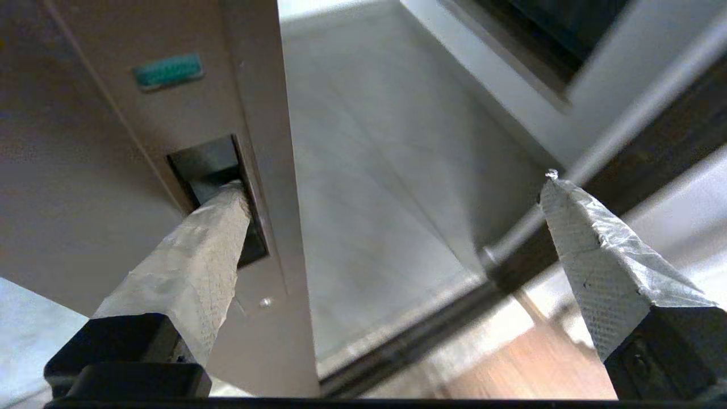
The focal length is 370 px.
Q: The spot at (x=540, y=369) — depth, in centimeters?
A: 106.6 centimeters or so.
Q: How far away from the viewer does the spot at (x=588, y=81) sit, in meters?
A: I'd say 1.193 meters.
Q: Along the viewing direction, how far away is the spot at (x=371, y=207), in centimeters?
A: Maybe 134.8 centimeters.
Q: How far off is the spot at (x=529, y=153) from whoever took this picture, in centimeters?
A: Somewhere near 153.1 centimeters.
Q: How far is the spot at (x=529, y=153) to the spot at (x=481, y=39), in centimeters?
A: Somewhere around 50.3 centimeters.
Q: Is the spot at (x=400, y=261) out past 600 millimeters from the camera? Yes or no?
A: yes
